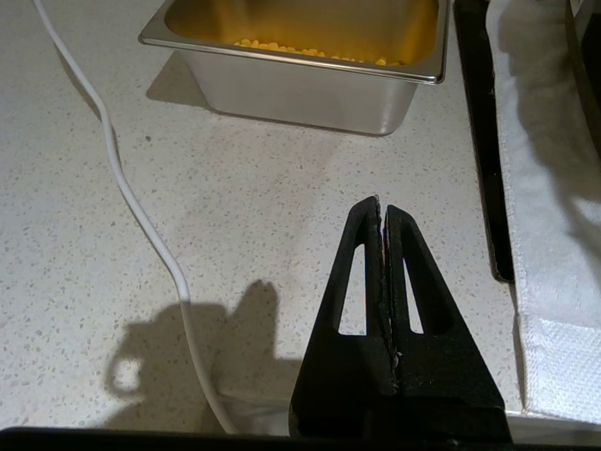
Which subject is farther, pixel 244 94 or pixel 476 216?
pixel 244 94

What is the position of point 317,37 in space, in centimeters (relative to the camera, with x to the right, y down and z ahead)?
(2.1, -21.2, 46.1)

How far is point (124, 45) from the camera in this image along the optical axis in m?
0.50

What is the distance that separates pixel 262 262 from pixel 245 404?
0.11m

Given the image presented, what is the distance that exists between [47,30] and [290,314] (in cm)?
45.5

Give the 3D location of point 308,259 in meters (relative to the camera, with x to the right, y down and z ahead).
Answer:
(0.007, 0.027, 0.331)

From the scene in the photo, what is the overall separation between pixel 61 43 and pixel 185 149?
0.23 m

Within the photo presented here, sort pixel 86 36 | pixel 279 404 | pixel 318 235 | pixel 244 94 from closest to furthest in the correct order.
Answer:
pixel 279 404
pixel 318 235
pixel 244 94
pixel 86 36

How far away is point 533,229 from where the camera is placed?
0.33m

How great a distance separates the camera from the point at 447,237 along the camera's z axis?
336mm

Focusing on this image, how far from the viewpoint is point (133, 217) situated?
36.3 cm

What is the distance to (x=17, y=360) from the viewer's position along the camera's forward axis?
300 mm

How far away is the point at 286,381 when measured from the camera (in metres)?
0.28

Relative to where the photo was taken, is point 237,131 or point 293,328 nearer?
point 293,328

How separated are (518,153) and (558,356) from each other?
0.645 feet

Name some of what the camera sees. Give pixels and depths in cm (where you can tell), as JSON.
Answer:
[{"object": "white cloth", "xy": [593, 300], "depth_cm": 29.4}, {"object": "white cable", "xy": [124, 188]}]

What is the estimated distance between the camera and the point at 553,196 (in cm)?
34.9

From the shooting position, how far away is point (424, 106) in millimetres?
426
